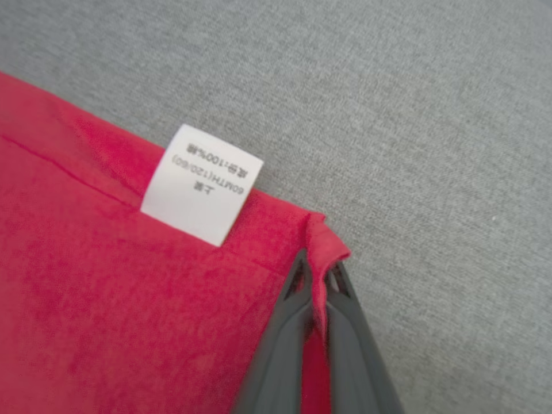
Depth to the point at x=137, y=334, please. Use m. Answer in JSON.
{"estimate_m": 0.09}
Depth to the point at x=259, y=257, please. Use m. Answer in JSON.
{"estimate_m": 0.09}
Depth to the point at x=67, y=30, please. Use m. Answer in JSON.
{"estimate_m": 0.12}
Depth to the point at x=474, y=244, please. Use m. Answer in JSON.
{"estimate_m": 0.10}
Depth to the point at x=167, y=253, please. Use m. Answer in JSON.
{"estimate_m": 0.09}
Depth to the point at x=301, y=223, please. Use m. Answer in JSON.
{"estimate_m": 0.10}
